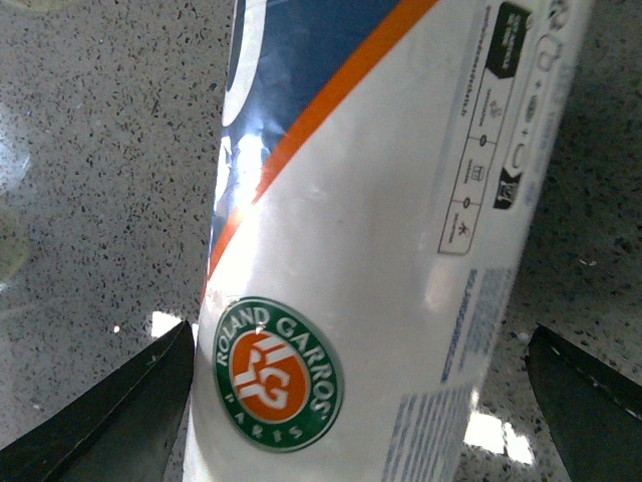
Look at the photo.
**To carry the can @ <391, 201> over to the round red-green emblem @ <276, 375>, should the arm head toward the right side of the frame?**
no

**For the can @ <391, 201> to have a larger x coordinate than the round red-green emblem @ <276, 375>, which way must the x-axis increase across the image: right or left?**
right

